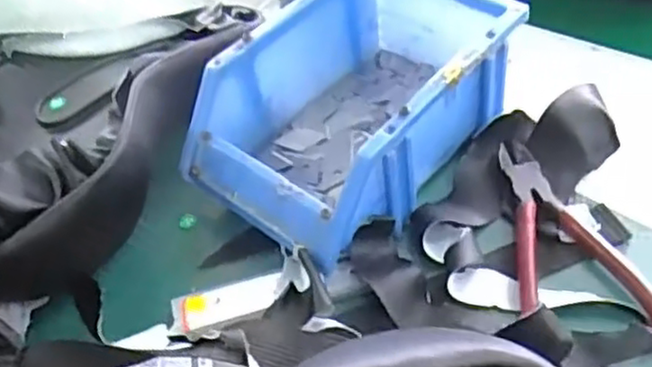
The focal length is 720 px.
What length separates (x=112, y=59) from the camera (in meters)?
0.467

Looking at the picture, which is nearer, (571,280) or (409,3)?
(571,280)

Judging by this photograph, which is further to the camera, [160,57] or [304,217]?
[160,57]

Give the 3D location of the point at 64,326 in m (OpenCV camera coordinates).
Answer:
(-0.141, 0.077, 0.397)

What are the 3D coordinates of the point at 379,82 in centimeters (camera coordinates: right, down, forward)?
(3.6, -6.7, 47.9)

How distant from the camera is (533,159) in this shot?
1.363 feet

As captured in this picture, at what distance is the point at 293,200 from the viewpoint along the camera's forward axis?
37.2cm

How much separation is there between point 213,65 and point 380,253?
0.138m

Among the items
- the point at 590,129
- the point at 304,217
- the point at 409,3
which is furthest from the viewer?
the point at 409,3

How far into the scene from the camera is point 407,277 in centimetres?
36.7

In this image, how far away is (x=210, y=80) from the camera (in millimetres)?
404

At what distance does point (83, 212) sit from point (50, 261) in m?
0.041

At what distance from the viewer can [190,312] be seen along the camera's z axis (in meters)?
0.373

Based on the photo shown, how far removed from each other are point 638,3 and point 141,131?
0.422 meters

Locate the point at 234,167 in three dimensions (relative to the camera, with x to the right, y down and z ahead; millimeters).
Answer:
(-50, -9, 396)

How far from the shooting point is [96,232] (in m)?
0.383

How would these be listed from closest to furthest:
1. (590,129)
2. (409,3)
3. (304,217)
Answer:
(304,217) < (590,129) < (409,3)

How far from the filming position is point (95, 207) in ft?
1.215

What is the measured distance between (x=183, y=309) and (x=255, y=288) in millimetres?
38

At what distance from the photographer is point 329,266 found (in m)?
0.362

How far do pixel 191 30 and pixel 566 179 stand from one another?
0.864 ft

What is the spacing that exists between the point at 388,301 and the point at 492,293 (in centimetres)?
5.5
